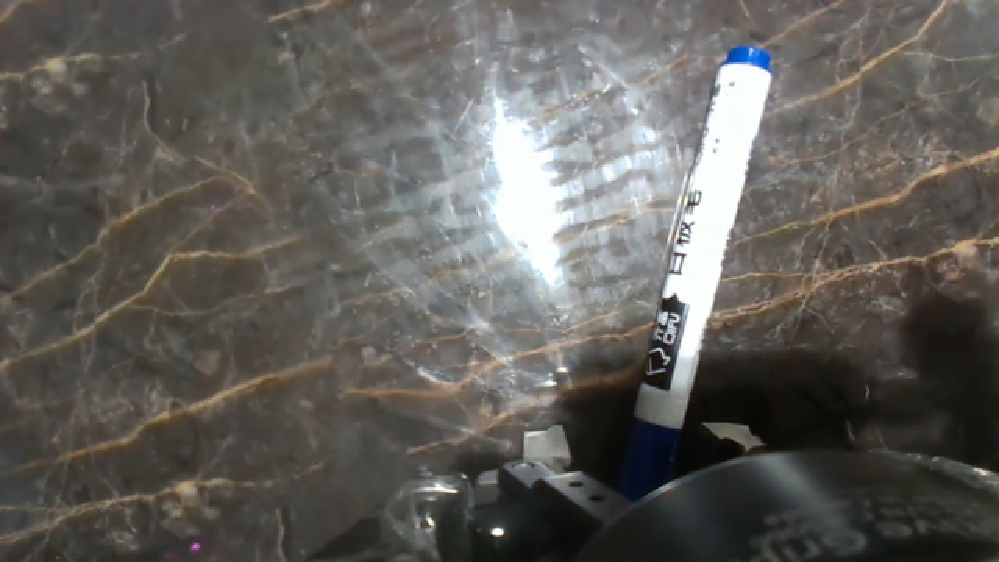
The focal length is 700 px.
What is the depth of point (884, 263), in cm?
21.5
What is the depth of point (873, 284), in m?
0.21
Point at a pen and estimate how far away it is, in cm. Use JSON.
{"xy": [715, 178], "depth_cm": 20.6}
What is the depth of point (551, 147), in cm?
22.1
